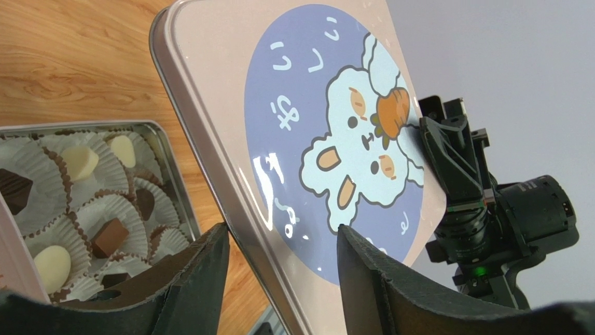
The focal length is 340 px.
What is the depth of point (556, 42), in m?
0.567
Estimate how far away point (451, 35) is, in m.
0.610
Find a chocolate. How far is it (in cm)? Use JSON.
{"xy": [110, 236], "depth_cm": 30.4}
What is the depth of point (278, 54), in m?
0.157
